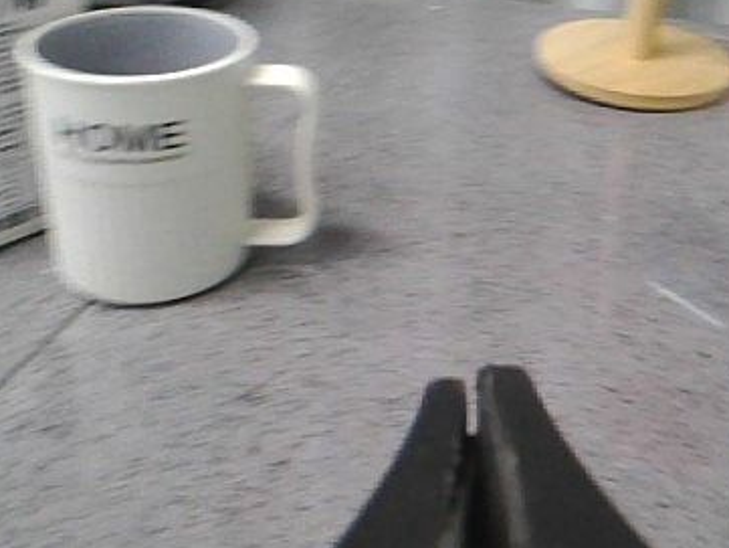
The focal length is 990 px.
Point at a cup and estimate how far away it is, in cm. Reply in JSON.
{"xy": [136, 92], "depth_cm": 34.4}
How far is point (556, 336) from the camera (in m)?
0.38
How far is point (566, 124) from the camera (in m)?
0.56
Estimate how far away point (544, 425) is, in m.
0.10
